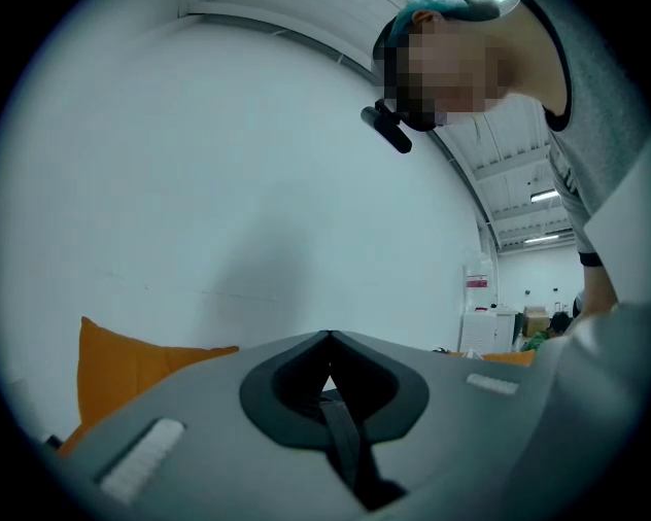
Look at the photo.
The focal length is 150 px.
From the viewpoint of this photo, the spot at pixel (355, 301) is 50.9 cm away.
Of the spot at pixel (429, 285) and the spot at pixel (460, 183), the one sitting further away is the spot at pixel (460, 183).
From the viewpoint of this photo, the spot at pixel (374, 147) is 69.8 cm away.
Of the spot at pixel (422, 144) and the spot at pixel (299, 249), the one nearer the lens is the spot at pixel (299, 249).
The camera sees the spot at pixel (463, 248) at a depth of 118.9 cm.
